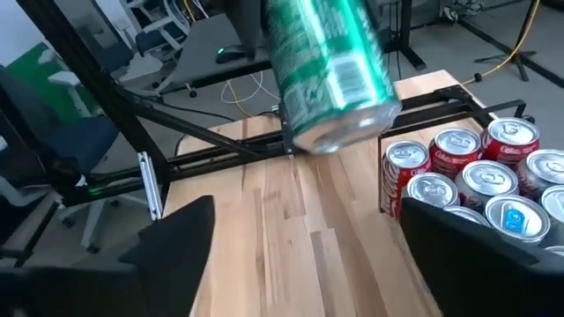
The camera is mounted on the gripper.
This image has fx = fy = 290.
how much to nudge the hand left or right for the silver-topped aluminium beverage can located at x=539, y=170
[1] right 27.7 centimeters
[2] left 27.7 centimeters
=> 1
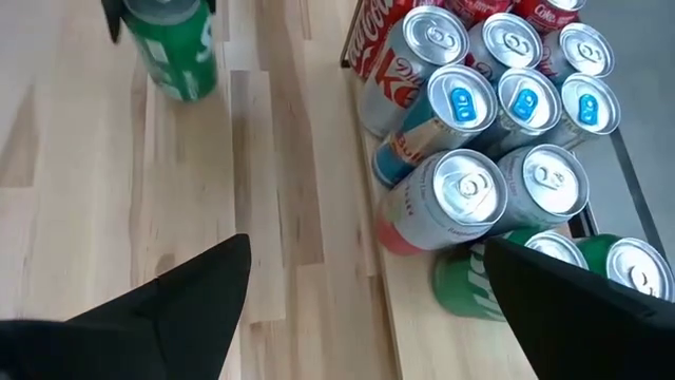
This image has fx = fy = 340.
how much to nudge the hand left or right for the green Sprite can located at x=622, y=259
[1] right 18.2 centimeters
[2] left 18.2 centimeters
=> 1
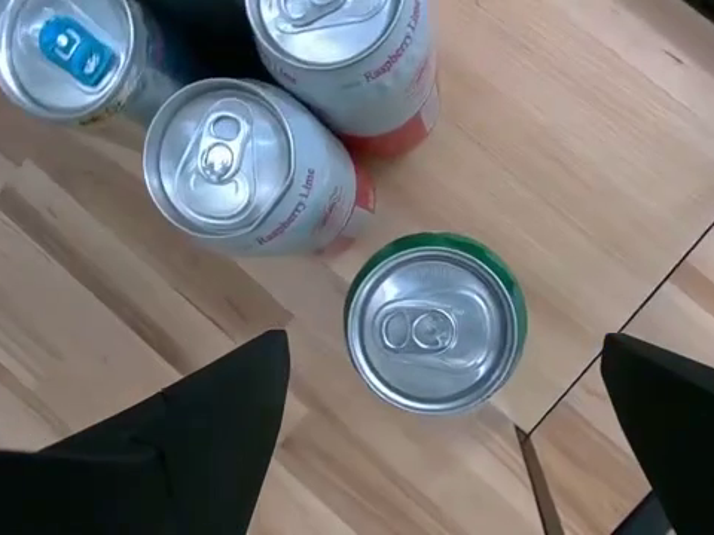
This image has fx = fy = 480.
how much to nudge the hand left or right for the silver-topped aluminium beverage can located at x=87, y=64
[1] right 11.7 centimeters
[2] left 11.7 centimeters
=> 2
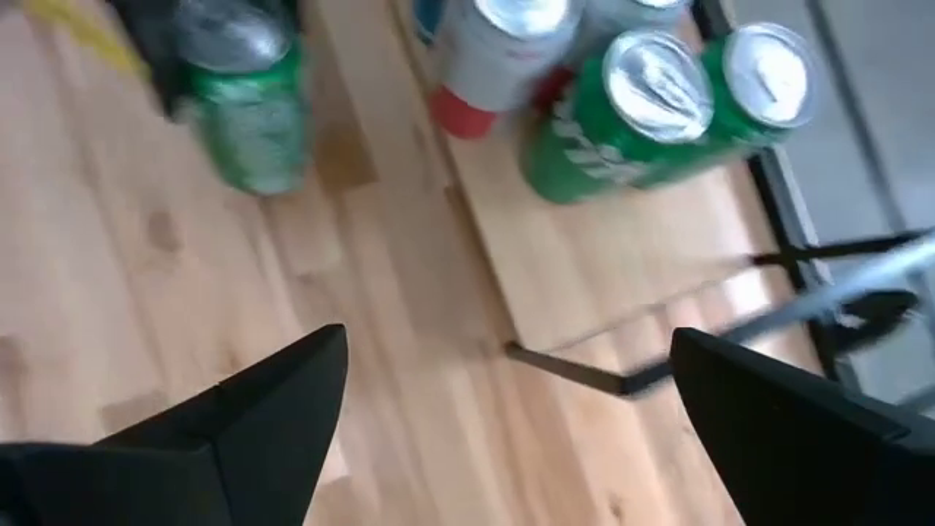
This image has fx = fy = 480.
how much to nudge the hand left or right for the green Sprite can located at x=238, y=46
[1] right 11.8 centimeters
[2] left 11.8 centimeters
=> 2
